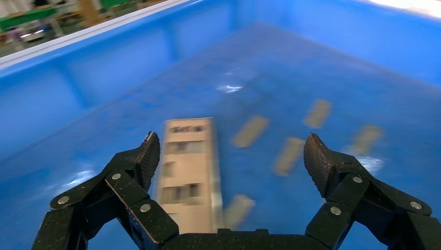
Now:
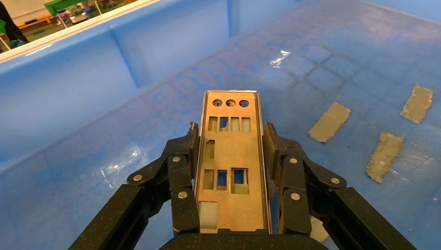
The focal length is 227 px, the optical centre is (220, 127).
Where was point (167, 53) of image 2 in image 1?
[112, 77]
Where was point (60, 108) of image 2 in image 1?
[3, 129]
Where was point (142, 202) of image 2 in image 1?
on the gripper
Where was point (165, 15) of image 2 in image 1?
[107, 44]
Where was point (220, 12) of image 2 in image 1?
[161, 41]
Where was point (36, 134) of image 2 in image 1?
out of view
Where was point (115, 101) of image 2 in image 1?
[62, 121]
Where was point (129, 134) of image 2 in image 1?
[74, 150]
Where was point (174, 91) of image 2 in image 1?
[119, 110]
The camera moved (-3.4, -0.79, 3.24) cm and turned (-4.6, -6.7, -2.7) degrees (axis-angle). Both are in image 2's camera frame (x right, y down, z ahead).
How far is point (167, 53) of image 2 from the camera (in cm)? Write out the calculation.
Same point in image 1: (112, 77)
Lens distortion: small
Corrected for the turn = (112, 77) rotated by (4.6, 6.7, 2.7) degrees = (144, 56)
Parallax in x = 144 - 167 = -23 px
Pixels from centre = 144 - 220 = -76 px
Depth = (focal length * move right - pixels from centre * move ahead) / parallax = (227 * (-3.4) - (-76) * 3.24) / (-23) = (-771.8 - (-246.24)) / (-23) = -525.56 / (-23) = 22.9 cm
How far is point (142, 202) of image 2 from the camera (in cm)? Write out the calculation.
Same point in image 1: it moves with the camera, so can't triangulate
Depth by eye ≈ 10.0 cm
